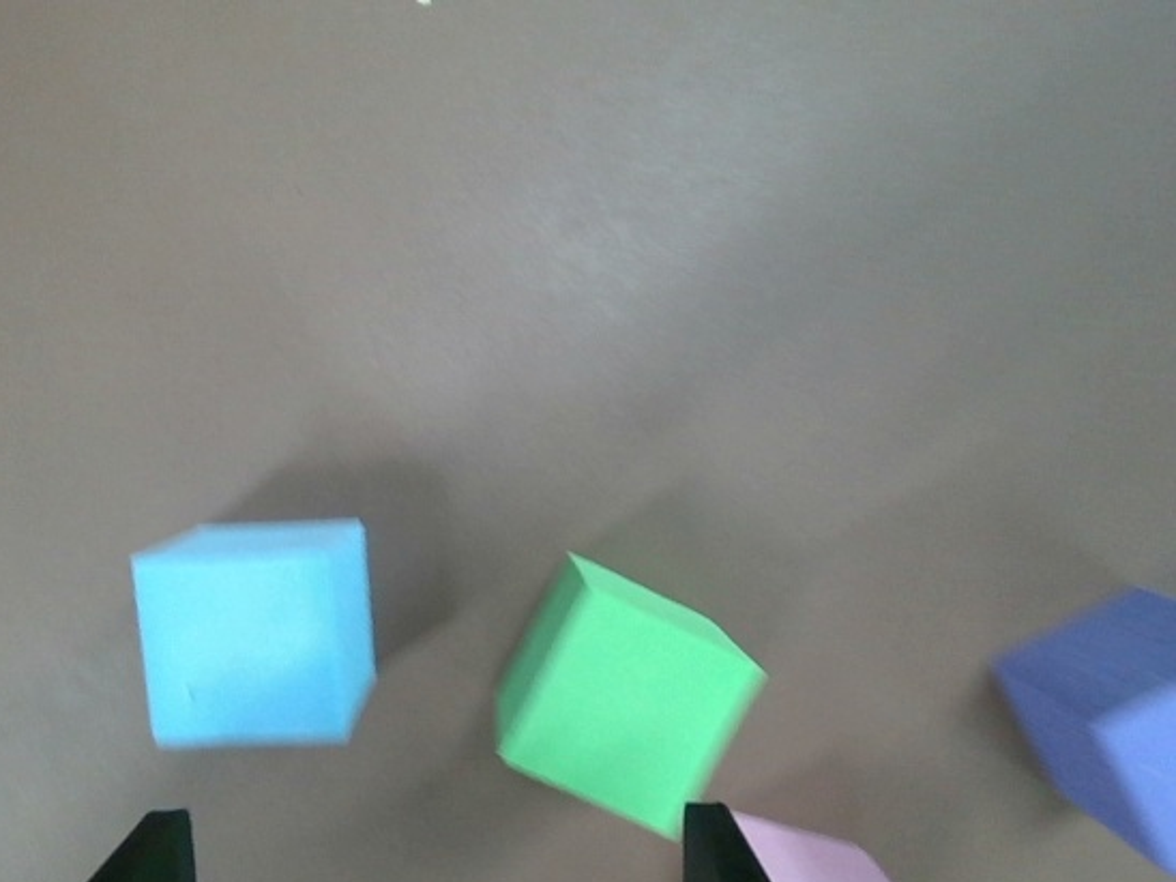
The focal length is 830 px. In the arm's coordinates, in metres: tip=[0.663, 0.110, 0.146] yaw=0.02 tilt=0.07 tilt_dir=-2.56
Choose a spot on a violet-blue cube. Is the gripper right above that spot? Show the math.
Violet-blue cube: at (1086, 685)
Going straight down, the gripper lands at: (483, 617)
Offset right in the picture ≈ 0.203 m
Offset up in the picture ≈ -0.016 m
Picture right, in the arm's axes = (cos(yaw), sin(yaw)) = (cos(0.02), sin(0.02)) = (1.000, 0.020)
Picture up, in the arm's axes = (-sin(yaw), cos(yaw)) = (-0.020, 1.000)
Move = offset right * picture right + offset up * picture up = 0.203 * (1.000, 0.020) + (-0.016) * (-0.020, 1.000) = (0.203, -0.012) m
Goal = tip + move = (0.663, 0.110) + (0.203, -0.012) = (0.866, 0.098) m
Length of the move = sqrt(0.203^2 + (-0.012)^2) = 0.203 m
Lined up (within 0.02 m)? 0.203 >= 0.02, so no
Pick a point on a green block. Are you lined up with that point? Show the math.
Green block: at (625, 696)
Going straight down, the gripper lands at: (483, 617)
Offset right in the picture ≈ 0.047 m
Offset up in the picture ≈ -0.009 m
Picture right, in the arm's axes = (cos(yaw), sin(yaw)) = (cos(0.02), sin(0.02)) = (1.000, 0.020)
Picture up, in the arm's axes = (-sin(yaw), cos(yaw)) = (-0.020, 1.000)
Move = offset right * picture right + offset up * picture up = 0.047 * (1.000, 0.020) + (-0.009) * (-0.020, 1.000) = (0.047, -0.008) m
Goal = tip + move = (0.663, 0.110) + (0.047, -0.008) = (0.710, 0.102) m
Length of the move = sqrt(0.047^2 + (-0.008)^2) = 0.048 m
Lined up (within 0.02 m)? 0.048 >= 0.02, so no
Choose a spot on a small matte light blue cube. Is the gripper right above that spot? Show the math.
Small matte light blue cube: at (258, 634)
Going straight down, the gripper lands at: (483, 617)
Offset right in the picture ≈ -0.066 m
Offset up in the picture ≈ 0.011 m (measured parallel to the ground, though from here the point appears below the landing spot)
Picture right, in the arm's axes = (cos(yaw), sin(yaw)) = (cos(0.02), sin(0.02)) = (1.000, 0.020)
Picture up, in the arm's axes = (-sin(yaw), cos(yaw)) = (-0.020, 1.000)
Move = offset right * picture right + offset up * picture up = -0.066 * (1.000, 0.020) + 0.011 * (-0.020, 1.000) = (-0.066, 0.010) m
Goal = tip + move = (0.663, 0.110) + (-0.066, 0.010) = (0.597, 0.120) m
Length of the move = sqrt((-0.066)^2 + 0.010^2) = 0.067 m
Lined up (within 0.02 m)? 0.067 >= 0.02, so no
